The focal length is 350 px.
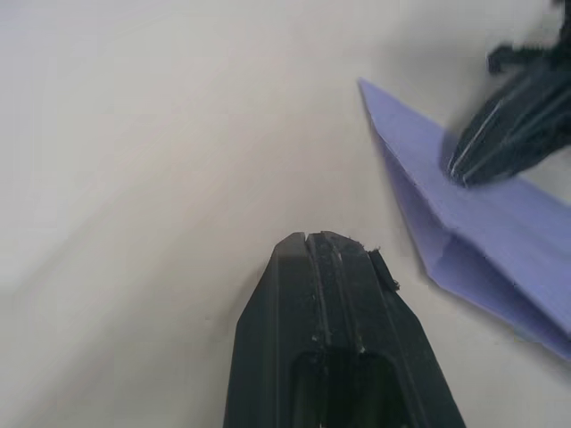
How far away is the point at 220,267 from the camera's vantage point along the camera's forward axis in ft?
0.378

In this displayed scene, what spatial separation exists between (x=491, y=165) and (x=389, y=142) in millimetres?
41

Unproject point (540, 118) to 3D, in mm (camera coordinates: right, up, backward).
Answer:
(98, 37, -133)

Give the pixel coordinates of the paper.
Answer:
[482, 232]

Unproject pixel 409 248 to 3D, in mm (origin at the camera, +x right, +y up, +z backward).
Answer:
(45, -13, -128)

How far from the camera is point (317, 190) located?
0.140 metres

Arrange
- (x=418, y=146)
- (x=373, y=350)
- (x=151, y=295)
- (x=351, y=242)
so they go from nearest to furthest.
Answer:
(x=373, y=350), (x=351, y=242), (x=151, y=295), (x=418, y=146)

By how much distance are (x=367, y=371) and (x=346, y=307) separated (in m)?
0.011

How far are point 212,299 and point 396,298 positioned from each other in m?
0.062

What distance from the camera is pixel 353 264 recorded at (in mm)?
71

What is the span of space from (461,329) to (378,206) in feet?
0.171

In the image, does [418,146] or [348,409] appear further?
[418,146]

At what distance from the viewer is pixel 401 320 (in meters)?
0.062

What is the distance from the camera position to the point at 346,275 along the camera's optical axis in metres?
0.068

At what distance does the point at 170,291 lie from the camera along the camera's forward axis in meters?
0.109

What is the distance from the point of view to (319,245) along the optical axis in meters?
0.077

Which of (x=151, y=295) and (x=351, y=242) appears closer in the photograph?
(x=351, y=242)

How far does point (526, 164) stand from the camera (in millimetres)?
136
